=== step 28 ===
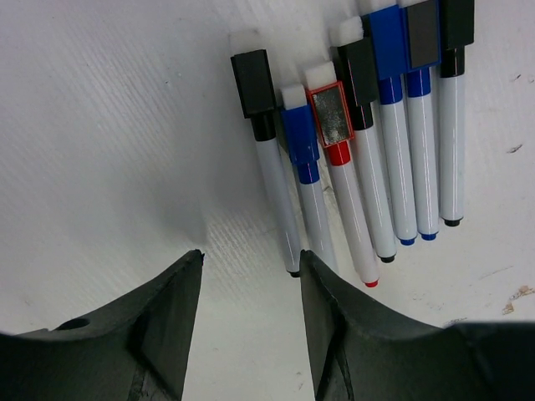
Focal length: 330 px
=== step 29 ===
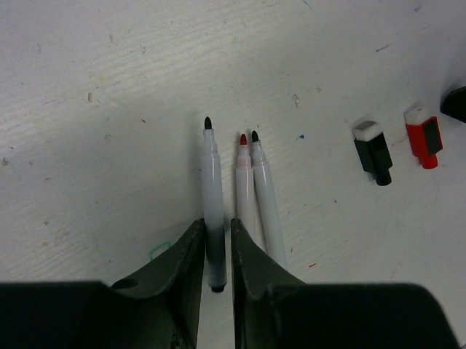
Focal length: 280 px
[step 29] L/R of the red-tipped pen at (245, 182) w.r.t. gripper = right
